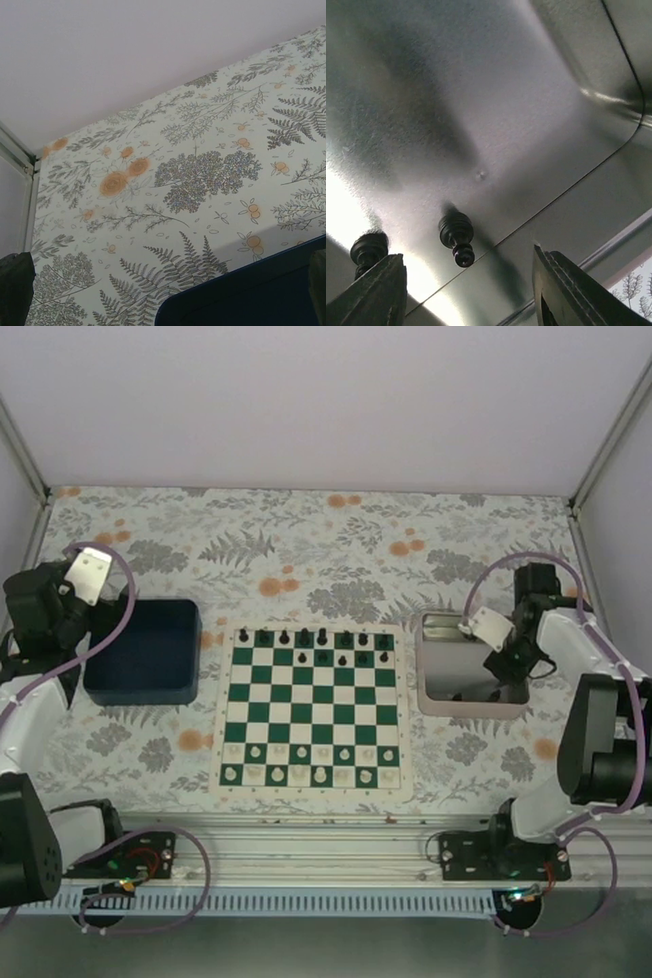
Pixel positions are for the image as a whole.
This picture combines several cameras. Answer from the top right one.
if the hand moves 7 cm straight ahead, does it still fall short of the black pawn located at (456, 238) No
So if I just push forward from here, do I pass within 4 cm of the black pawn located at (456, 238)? Yes
